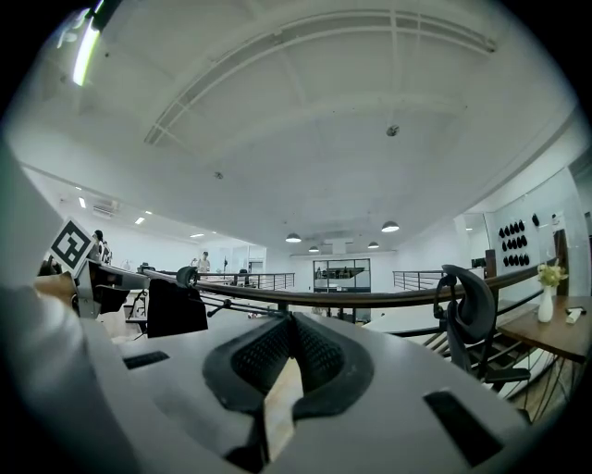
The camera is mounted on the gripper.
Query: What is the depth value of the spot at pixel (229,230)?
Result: 3.9 metres
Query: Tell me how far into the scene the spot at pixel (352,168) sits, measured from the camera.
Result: 2.8 metres
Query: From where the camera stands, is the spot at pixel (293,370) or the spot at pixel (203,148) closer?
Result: the spot at pixel (293,370)
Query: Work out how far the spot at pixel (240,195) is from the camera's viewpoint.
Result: 3.4 metres
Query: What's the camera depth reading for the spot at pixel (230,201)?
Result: 3.4 metres
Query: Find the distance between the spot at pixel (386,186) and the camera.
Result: 3.1 metres
